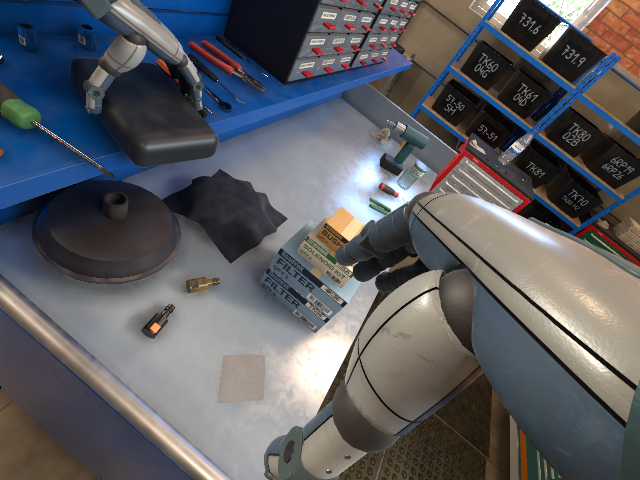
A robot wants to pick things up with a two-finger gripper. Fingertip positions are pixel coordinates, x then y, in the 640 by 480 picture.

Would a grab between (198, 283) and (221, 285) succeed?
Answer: No

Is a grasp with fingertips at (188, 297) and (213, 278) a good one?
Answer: Yes

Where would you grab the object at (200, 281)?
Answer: [[198, 275], [202, 299]]

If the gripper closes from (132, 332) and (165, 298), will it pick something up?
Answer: No

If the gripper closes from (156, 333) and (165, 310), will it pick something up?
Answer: No

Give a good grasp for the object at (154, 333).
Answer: [[150, 314], [171, 328]]

